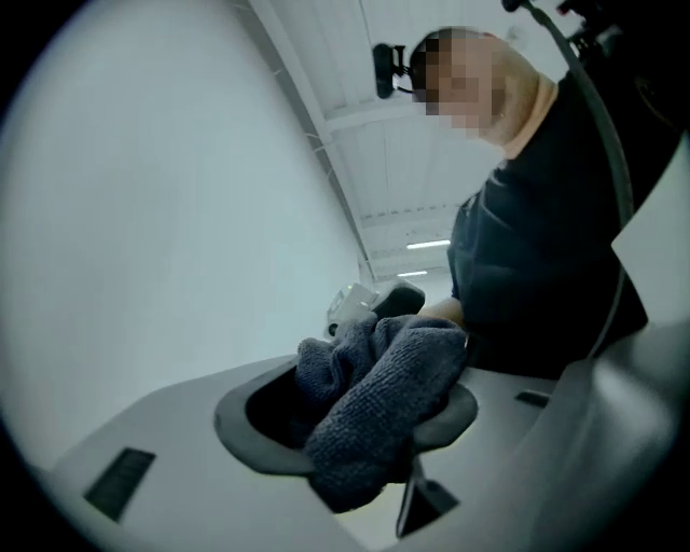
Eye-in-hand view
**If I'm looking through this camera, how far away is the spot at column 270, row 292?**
The depth is 57 centimetres.

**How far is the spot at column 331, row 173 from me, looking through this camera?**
The spot at column 331, row 173 sits about 165 centimetres away.

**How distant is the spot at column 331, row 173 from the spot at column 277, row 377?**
Straight line: 199 centimetres.

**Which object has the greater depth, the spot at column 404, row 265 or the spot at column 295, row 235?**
That would be the spot at column 404, row 265.

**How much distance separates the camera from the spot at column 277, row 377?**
About 7 centimetres from the camera.

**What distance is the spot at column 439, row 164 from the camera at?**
Roughly 164 centimetres from the viewpoint.

